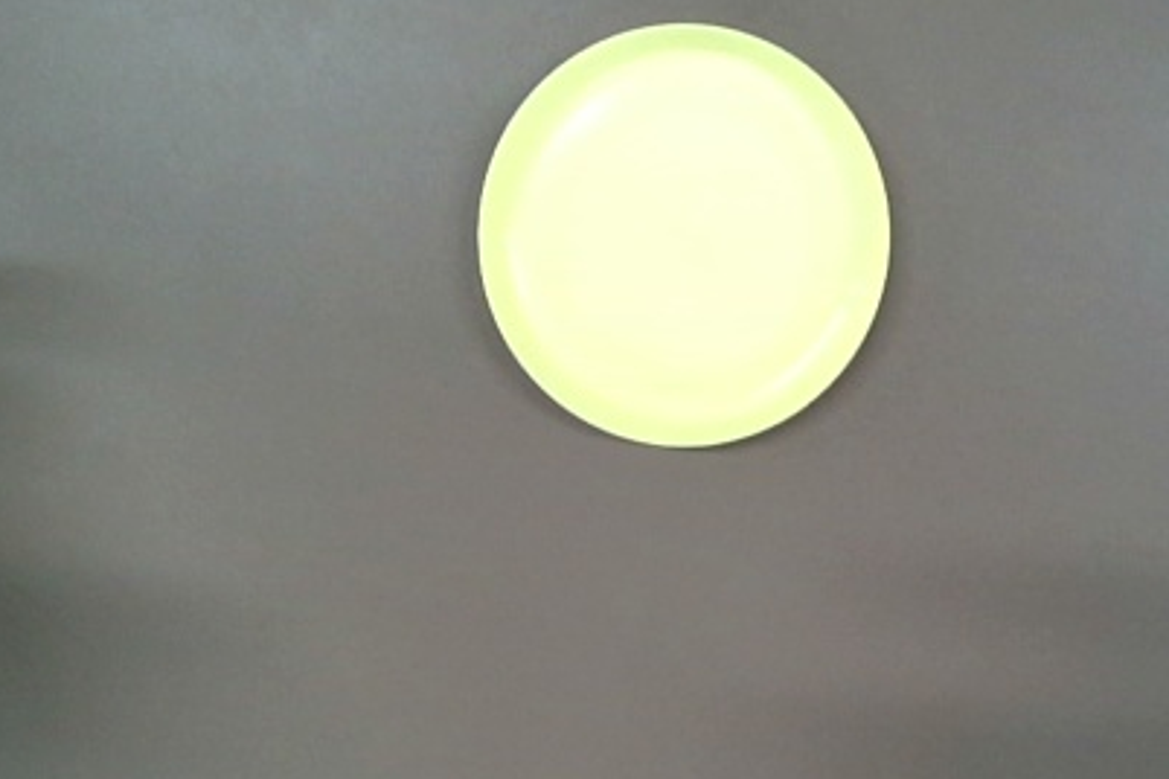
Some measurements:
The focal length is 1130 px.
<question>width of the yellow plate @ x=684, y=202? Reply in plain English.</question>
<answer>About 18.4 centimetres across.</answer>
